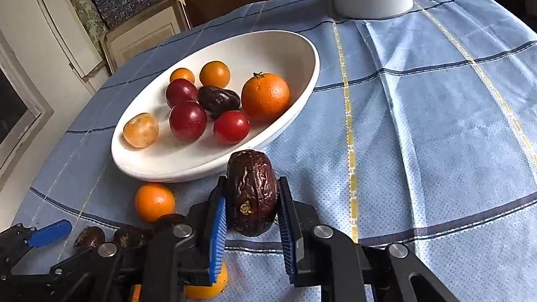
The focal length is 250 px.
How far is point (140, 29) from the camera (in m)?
1.23
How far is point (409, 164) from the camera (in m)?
0.15
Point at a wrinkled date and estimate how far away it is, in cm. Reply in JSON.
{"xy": [252, 192], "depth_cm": 10.3}
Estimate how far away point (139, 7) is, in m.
1.29
